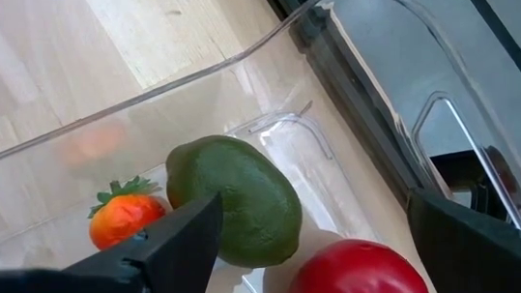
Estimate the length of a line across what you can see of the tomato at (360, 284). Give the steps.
Physical size ≈ 5.9 cm
Endpoints: (291, 284), (425, 284)
Apparent size = 425 - 291 = 134 px
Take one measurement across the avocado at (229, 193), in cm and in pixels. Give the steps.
Physical size ≈ 7.0 cm
Endpoints: (184, 144), (289, 256)
Apparent size = sqrt((289 - 184)^2 + (256 - 144)^2) = 154 px
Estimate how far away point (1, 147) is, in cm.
16.6
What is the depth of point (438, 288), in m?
0.09
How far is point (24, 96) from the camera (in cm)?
17.2
